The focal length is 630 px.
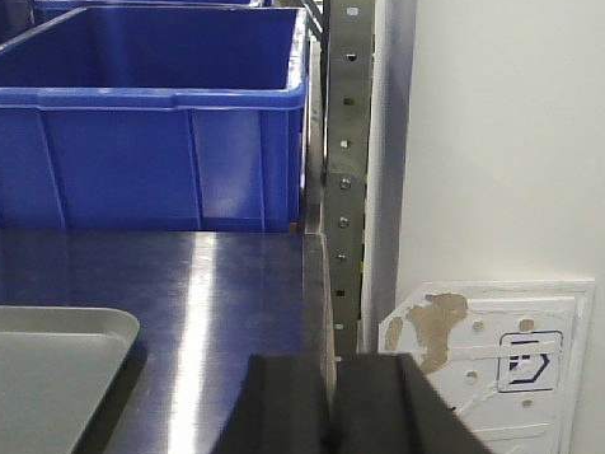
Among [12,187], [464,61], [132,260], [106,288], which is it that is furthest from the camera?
[464,61]

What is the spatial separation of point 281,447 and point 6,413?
320 mm

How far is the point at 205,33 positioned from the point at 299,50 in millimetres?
319

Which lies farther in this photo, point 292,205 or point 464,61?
point 464,61

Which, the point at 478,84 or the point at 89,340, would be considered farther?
the point at 478,84

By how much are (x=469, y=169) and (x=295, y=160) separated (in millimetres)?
298

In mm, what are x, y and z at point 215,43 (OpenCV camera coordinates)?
(-132, -280, 976)

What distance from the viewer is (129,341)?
0.42 m

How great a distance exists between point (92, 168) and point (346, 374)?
1.817 feet

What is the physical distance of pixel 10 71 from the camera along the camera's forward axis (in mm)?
718

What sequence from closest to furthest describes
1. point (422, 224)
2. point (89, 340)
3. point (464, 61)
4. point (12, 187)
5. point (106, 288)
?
point (89, 340) < point (106, 288) < point (12, 187) < point (464, 61) < point (422, 224)

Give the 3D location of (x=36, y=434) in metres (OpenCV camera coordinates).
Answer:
(-0.139, 0.109, 0.340)

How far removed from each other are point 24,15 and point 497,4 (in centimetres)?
90.9

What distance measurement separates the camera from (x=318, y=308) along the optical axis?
1.565ft

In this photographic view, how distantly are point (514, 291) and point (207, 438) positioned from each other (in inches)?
24.40

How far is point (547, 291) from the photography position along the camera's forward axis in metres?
0.86

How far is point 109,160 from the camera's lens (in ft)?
2.00

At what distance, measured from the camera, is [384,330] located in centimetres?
85.0

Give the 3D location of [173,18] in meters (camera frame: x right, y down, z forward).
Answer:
(-0.193, -0.313, 0.961)

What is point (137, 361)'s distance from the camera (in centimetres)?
41.2

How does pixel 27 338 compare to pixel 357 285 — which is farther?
pixel 357 285

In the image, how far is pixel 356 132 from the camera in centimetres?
71.9

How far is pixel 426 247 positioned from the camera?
855mm
